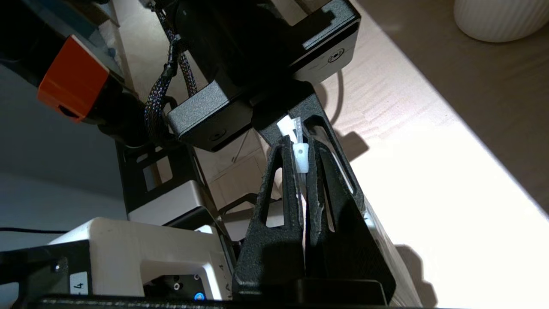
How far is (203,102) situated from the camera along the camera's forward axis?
0.519ft

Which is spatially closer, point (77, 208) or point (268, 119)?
point (268, 119)

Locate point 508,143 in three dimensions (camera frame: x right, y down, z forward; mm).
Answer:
(227, -11, 267)

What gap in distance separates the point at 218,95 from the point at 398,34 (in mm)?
299

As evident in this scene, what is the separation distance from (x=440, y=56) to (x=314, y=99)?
0.816 ft

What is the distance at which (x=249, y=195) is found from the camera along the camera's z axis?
3.173 ft

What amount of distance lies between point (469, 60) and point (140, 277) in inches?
16.17

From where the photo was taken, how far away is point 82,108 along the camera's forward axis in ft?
1.325

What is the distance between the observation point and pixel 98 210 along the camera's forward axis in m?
1.037

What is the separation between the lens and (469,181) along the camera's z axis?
26.8 centimetres

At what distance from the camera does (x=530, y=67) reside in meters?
0.285

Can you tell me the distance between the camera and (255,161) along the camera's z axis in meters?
1.256

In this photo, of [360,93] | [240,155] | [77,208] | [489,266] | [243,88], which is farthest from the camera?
[240,155]

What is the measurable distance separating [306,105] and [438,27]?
0.921 ft

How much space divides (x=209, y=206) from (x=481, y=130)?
15.60 inches

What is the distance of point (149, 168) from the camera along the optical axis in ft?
1.756

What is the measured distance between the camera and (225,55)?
15.9 centimetres

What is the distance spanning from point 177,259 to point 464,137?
0.341 meters

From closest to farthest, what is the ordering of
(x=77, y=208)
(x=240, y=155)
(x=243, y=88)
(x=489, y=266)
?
1. (x=243, y=88)
2. (x=489, y=266)
3. (x=77, y=208)
4. (x=240, y=155)

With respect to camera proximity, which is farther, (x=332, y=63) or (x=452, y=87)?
(x=452, y=87)

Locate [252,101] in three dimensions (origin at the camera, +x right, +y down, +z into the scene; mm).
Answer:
(-14, -32, 165)

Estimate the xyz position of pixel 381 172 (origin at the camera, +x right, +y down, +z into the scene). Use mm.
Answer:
(116, 19, 304)
